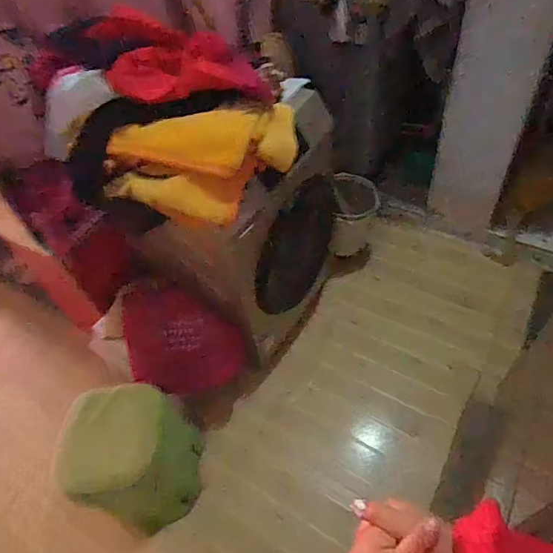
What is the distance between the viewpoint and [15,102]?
113.5cm

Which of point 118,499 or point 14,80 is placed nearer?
point 14,80

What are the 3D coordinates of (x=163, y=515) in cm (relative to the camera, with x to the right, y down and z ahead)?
(-35.5, 75.1, 137.4)

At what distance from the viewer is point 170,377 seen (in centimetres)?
142.2

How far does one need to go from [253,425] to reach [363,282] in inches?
26.33

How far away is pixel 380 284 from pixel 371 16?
939 millimetres

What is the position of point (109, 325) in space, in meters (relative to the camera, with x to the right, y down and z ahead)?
(-0.537, 0.156, 1.400)

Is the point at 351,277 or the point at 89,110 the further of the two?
the point at 351,277

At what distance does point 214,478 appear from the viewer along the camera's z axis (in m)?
1.424

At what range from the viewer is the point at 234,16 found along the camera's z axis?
1530mm

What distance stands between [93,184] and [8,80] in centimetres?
33.4

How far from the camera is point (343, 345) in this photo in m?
1.609

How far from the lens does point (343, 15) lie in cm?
148.6

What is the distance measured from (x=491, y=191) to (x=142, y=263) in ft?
4.120

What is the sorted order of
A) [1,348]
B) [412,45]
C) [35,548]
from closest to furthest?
1. [35,548]
2. [412,45]
3. [1,348]

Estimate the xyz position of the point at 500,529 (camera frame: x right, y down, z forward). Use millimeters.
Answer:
(204, 231, 399)

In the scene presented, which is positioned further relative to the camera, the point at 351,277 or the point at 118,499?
the point at 351,277

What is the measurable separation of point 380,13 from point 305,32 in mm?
272

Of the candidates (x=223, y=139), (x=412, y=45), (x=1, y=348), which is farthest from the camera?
(x=1, y=348)

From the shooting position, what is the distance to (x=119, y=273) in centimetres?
132.1

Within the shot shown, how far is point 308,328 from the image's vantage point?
1.631 meters

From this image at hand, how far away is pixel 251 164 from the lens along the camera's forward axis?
1060mm

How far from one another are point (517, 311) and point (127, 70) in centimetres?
154.5
